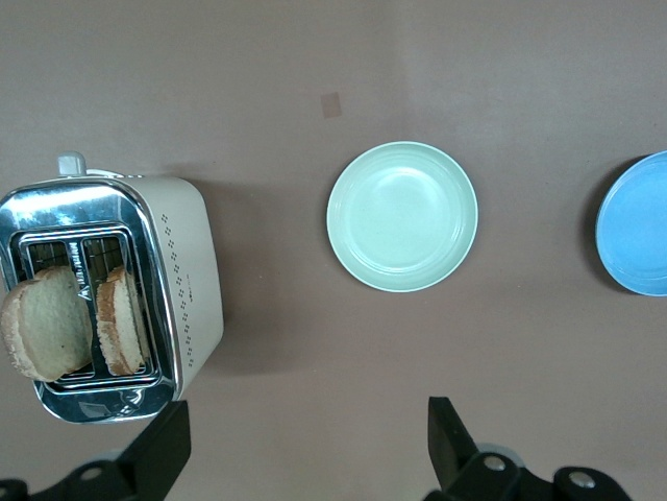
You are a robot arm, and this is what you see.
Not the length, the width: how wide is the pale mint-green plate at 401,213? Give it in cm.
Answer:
19.7 cm.
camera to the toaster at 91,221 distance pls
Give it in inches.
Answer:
14.5 in.
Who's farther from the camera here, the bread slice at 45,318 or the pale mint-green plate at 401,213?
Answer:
The pale mint-green plate.
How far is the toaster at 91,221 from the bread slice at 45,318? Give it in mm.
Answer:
101 mm.
